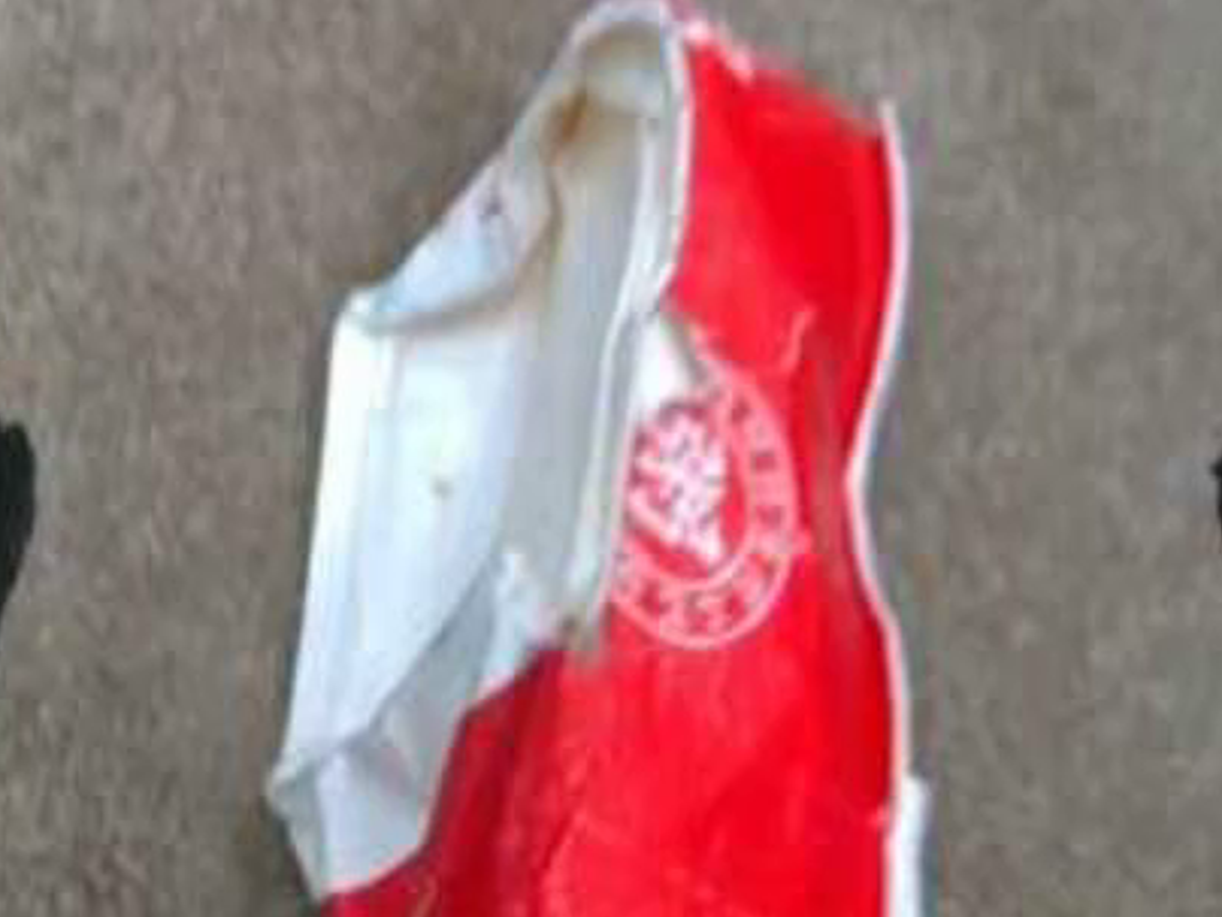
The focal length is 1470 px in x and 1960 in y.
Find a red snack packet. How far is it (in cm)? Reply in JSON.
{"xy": [639, 697], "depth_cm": 21.0}
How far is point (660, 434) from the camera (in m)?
0.22
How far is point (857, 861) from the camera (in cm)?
21.5
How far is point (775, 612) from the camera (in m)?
0.22
